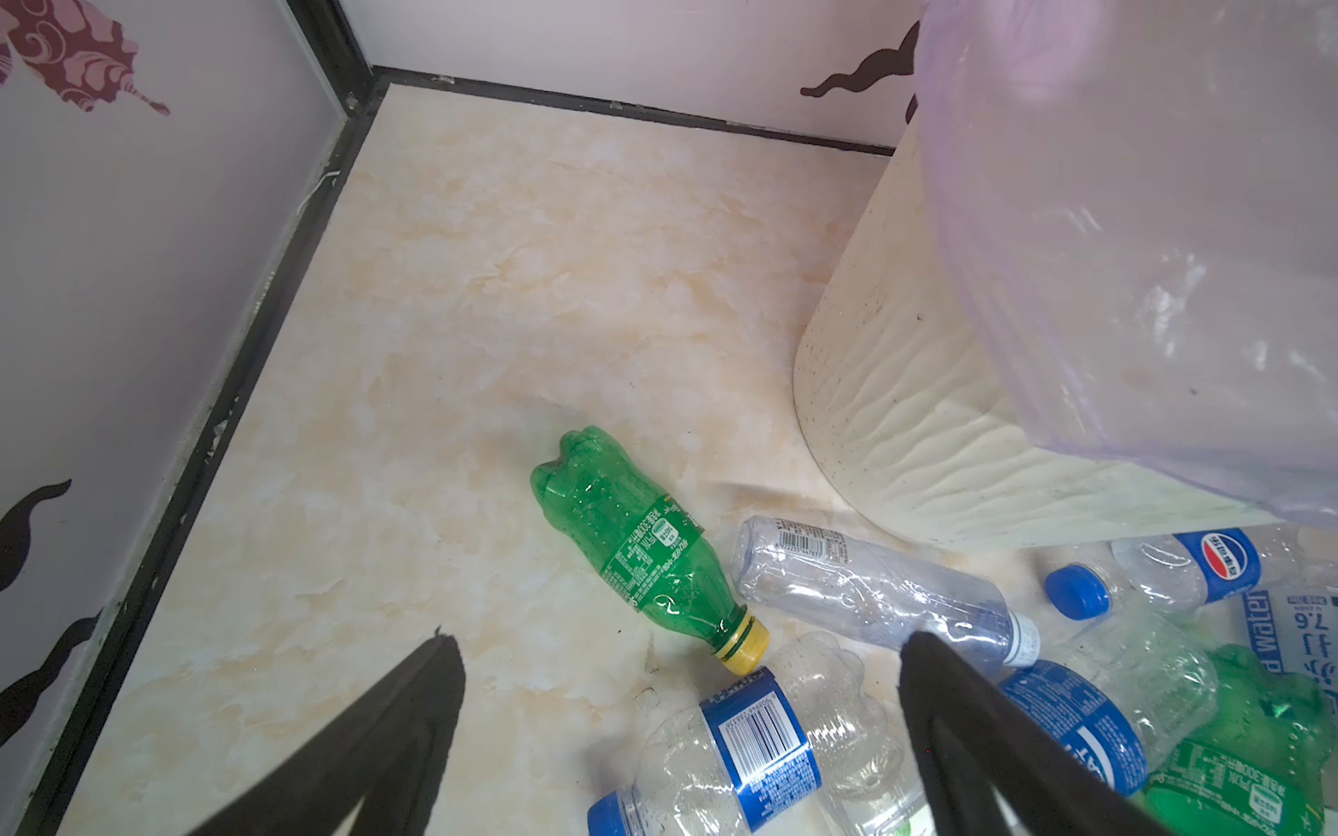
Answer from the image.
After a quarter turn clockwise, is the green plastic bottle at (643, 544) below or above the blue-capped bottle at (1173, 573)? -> above
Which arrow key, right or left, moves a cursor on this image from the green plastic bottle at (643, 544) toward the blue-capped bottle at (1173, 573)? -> right
